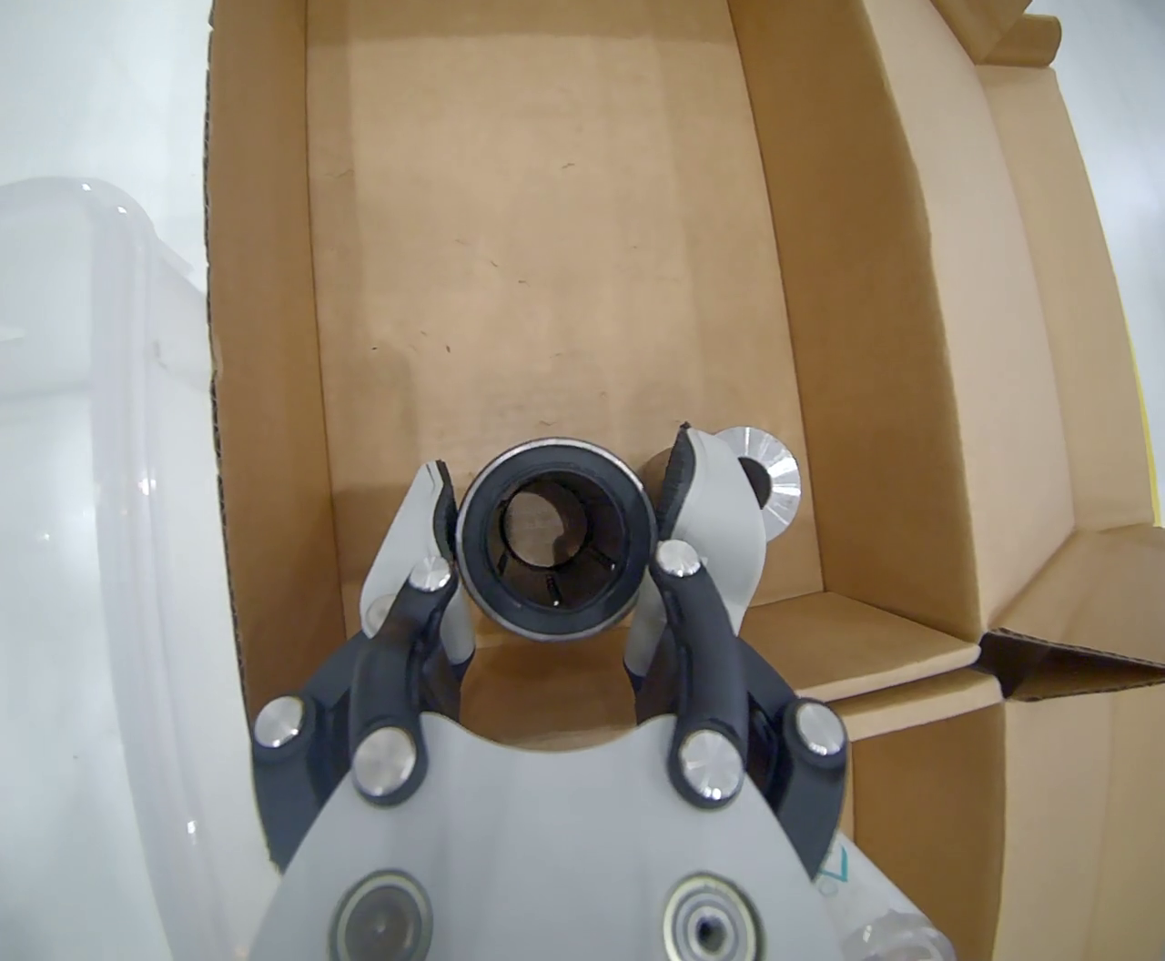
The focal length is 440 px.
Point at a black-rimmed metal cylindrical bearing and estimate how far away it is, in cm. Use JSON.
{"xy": [556, 525], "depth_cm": 17.3}
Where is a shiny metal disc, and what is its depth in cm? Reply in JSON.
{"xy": [754, 445], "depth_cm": 13.7}
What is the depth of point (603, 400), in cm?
18.3
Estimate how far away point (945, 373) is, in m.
0.13
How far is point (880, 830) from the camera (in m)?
0.17
